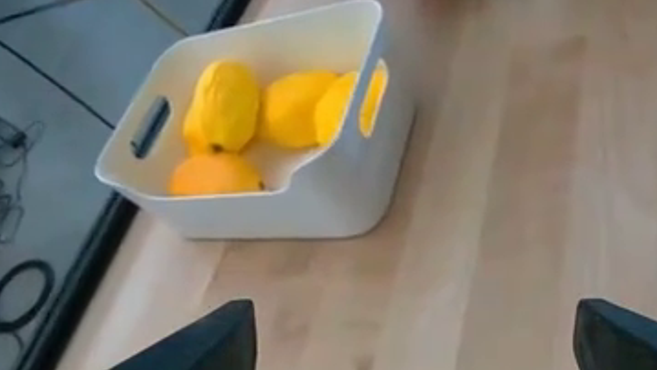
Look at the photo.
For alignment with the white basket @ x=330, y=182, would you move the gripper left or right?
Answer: left
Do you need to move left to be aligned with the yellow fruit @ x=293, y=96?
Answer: yes
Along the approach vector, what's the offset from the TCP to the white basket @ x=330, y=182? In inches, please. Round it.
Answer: 9 inches
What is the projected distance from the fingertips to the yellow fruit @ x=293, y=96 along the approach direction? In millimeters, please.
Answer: 320 millimeters
